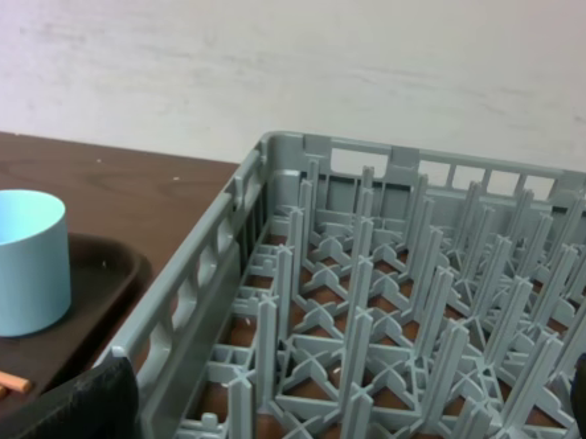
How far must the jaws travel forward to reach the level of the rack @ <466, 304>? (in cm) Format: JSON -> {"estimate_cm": 24.9}
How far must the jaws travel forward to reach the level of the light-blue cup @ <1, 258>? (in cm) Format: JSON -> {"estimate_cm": 15.6}
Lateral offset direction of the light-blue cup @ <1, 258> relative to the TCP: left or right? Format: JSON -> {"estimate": "left"}
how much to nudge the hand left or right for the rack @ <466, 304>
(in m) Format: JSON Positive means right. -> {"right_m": 0.097}
